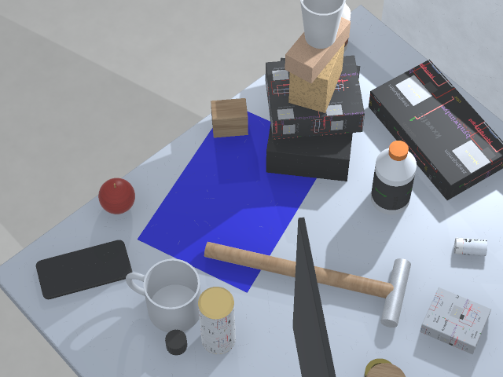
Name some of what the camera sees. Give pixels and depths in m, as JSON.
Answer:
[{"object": "phone", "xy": [83, 269], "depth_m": 1.989}, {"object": "battery", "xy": [471, 247], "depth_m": 1.988}]

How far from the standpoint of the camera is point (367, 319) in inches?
76.74

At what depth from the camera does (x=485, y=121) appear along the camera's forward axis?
7.032ft

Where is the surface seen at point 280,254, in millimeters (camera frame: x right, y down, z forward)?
(48, 107, 2010)

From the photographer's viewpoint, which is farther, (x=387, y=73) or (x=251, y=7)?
(x=251, y=7)

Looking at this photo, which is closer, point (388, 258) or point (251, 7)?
point (388, 258)

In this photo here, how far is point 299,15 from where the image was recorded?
3.315 metres

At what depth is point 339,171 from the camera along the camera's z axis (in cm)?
205.8

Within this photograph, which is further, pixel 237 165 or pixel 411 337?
pixel 237 165

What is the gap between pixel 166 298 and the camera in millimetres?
1965

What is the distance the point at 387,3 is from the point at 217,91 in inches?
35.54

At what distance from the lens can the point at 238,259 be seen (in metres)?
1.981

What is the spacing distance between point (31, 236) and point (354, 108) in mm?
1205

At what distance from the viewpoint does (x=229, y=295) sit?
71.77 inches

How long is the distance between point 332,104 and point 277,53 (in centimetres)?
125.3

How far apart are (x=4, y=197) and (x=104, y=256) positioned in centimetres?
109.0

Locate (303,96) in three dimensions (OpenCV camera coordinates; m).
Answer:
(0.084, -0.148, 1.988)

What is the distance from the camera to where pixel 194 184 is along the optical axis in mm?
2081
